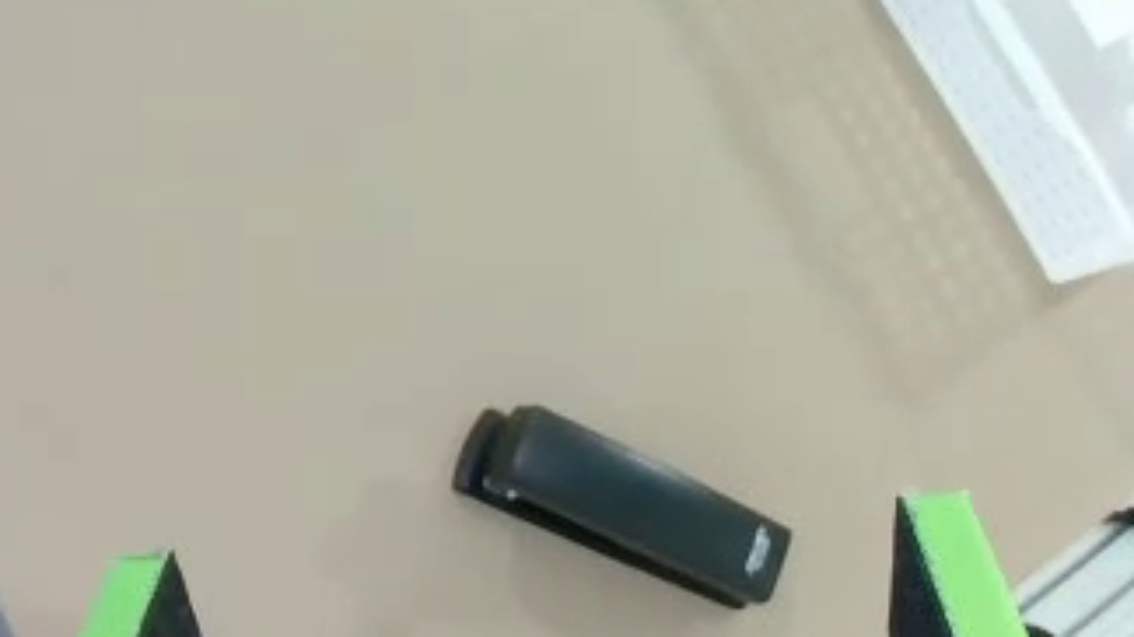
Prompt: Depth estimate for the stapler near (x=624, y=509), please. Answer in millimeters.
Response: The camera is 415 millimeters from the stapler near (x=624, y=509).

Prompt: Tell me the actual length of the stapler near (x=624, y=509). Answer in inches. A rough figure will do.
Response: It comes to about 5 inches.

